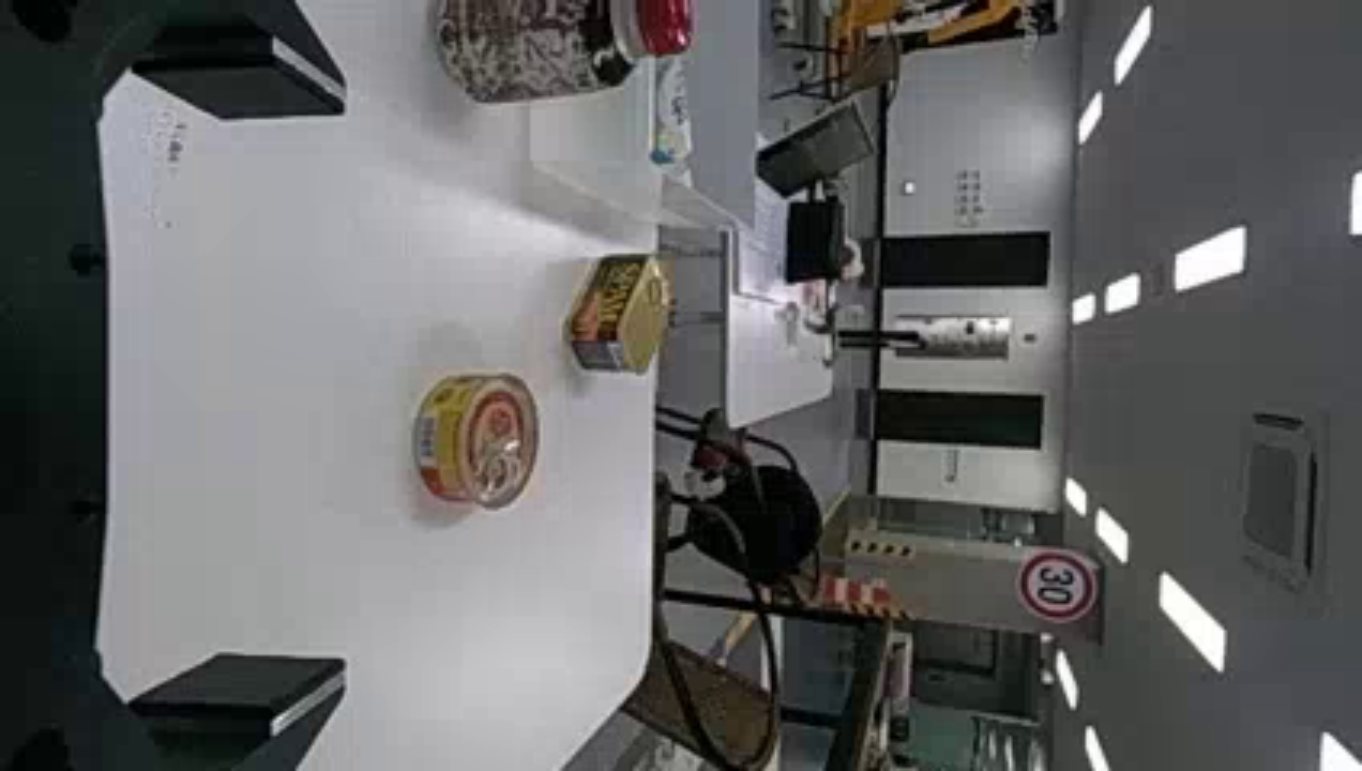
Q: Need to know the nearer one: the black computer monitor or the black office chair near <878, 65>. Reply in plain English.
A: It's the black computer monitor.
